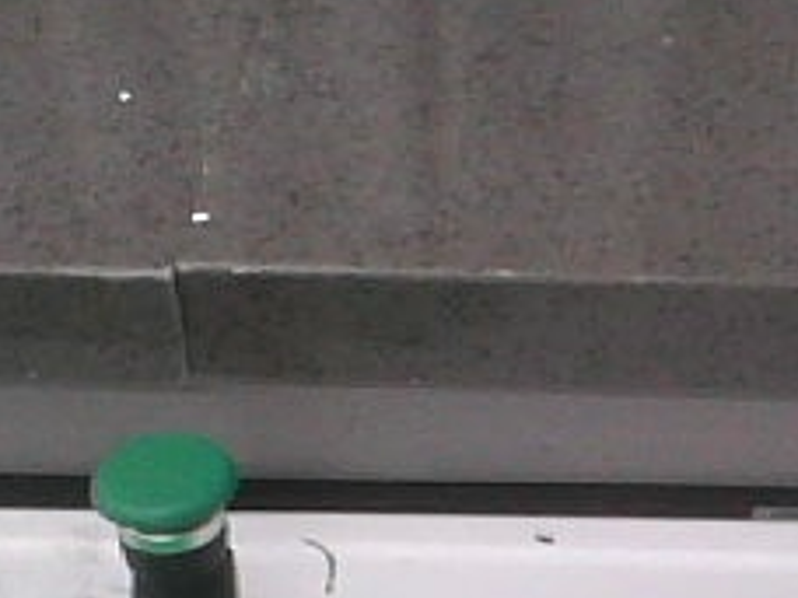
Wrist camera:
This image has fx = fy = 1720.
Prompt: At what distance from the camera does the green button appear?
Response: 455 mm

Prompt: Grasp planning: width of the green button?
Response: 37 mm

